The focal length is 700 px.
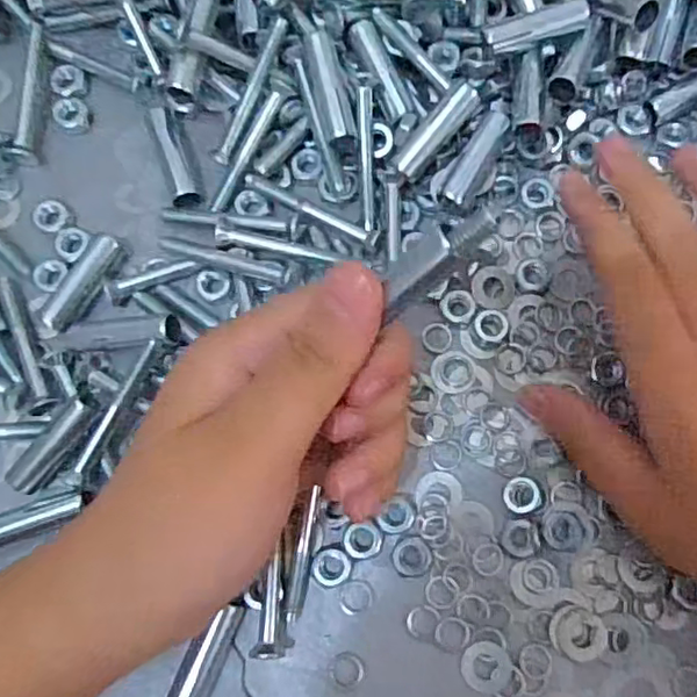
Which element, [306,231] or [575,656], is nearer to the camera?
[575,656]

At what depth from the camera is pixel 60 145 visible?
0.293m

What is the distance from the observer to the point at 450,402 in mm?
250

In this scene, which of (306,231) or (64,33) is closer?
(306,231)

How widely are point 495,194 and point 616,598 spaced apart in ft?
0.503

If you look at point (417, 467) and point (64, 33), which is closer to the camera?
point (417, 467)

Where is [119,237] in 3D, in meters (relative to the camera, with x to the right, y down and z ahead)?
(-0.084, -0.040, 0.278)

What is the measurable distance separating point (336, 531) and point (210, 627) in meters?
0.051

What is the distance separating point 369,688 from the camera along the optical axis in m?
0.227

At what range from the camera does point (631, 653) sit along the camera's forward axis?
22.2 centimetres

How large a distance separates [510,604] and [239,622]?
9.2cm

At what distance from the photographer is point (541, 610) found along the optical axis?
0.227 m

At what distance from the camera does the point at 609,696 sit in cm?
21.9

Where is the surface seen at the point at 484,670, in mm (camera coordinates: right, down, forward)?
(47, 109, 224)

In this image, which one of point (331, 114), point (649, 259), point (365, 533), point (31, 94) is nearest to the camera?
point (649, 259)

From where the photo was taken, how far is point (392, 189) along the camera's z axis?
0.263 m

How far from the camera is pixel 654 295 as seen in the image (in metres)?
0.206

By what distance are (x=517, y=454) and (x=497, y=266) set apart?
70 mm

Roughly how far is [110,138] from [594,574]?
248 millimetres

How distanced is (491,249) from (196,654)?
0.176 meters

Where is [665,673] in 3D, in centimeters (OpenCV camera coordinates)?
(10.7, 11.0, 22.0)

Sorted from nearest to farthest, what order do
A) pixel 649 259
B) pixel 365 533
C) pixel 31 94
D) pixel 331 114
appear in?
1. pixel 649 259
2. pixel 365 533
3. pixel 331 114
4. pixel 31 94

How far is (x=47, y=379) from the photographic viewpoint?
0.858 ft
